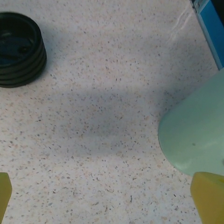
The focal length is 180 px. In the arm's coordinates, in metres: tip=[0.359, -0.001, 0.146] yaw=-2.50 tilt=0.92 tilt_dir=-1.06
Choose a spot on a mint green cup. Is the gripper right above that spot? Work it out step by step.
Mint green cup: pixel (209, 131)
Where the gripper would land: (80, 192)
Gap right in the picture: about 0.114 m
Gap up in the picture: about 0.050 m
Picture right, in the arm's axes = (cos(yaw), sin(yaw)) = (cos(-2.50), sin(-2.50)) = (-0.801, -0.598)
Picture up, in the arm's axes = (-sin(yaw), cos(yaw)) = (0.598, -0.801)
Move = gap right * picture right + gap up * picture up = 0.114 * (-0.801, -0.598) + 0.050 * (0.598, -0.801) = (-0.061, -0.108) m
New position = tip + move = (0.359, -0.001) + (-0.061, -0.108) = (0.298, -0.109) m
Length of the move = sqrt((-0.061)^2 + (-0.108)^2) = 0.124 m
Lined up (within 0.02 m)? 0.124 >= 0.02, so no
